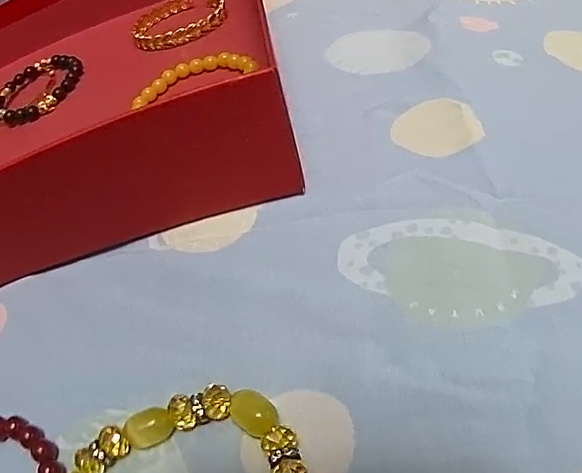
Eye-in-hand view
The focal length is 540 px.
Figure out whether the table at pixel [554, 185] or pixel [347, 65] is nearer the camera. The table at pixel [554, 185] is closer.
